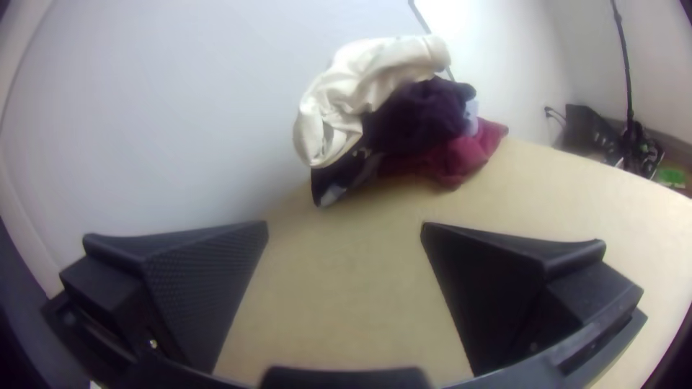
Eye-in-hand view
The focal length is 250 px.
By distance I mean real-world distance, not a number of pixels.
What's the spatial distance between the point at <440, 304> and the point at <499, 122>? 919 millimetres
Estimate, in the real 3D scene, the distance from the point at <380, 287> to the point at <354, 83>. 241 millimetres
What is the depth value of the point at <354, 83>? 305 millimetres
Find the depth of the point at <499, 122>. 854 millimetres
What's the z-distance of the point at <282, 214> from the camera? 491 millimetres
